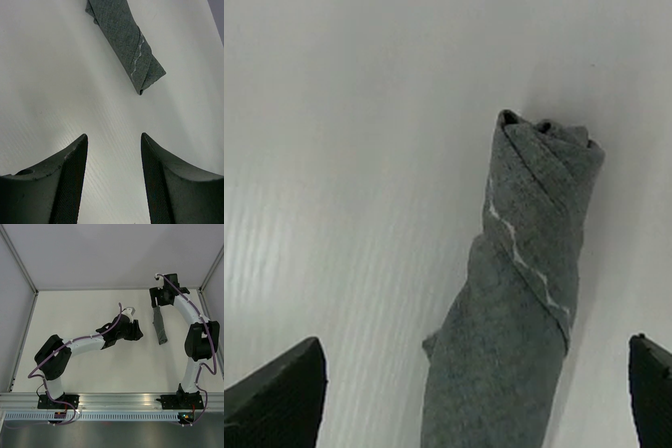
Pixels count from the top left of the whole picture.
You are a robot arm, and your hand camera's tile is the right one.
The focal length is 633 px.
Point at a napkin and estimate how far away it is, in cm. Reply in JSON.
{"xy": [508, 284], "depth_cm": 24.7}
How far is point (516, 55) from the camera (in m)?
0.276
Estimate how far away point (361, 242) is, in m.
0.286
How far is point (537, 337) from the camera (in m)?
0.252
